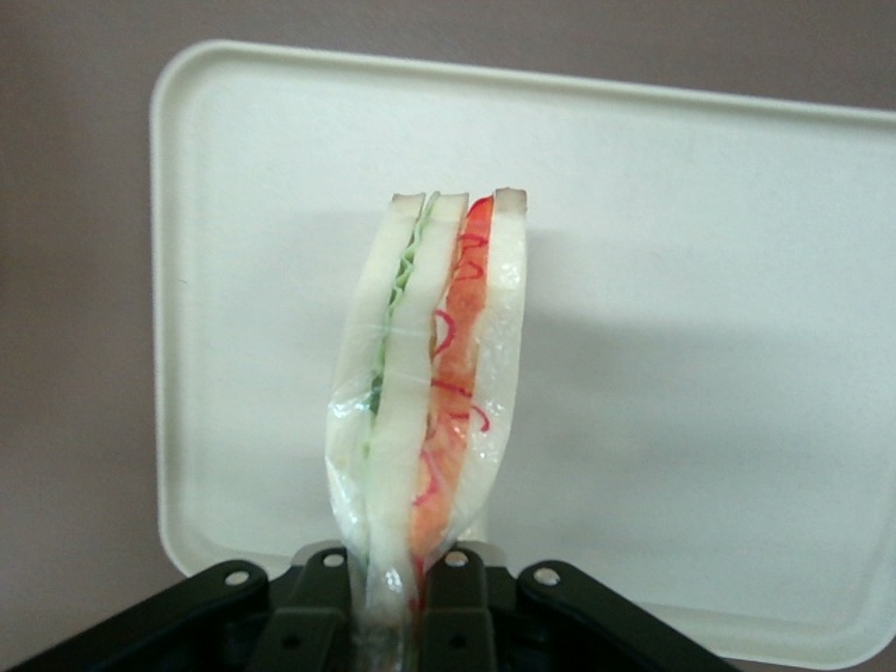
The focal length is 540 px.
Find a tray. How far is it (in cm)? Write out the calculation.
Pixel: (699, 352)
Opposite edges: (503, 554), (555, 77)
Apparent size = sqrt((555 - 503)^2 + (554 - 77)^2) = 480 px
Real size ≈ 22.9 cm
Depth = focal length * real size / apparent size = 540 * 22.9 / 480 = 25.8 cm
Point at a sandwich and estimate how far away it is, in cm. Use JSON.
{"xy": [436, 406], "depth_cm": 12.2}
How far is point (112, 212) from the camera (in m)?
0.25
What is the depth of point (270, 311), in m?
0.26
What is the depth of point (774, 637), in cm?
28.5
